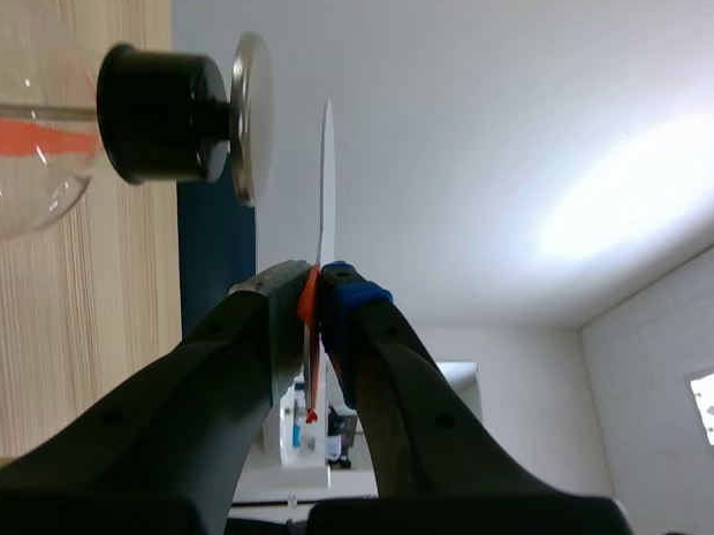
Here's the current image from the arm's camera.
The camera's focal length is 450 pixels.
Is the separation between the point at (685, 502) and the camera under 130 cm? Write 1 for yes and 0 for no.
0
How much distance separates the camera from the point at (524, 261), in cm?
About 205.2 cm
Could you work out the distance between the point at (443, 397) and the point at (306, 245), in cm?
About 190.5 cm
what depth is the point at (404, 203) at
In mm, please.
About 1643 mm
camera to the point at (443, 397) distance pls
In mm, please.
About 71 mm
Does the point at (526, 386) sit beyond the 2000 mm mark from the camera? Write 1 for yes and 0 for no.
1
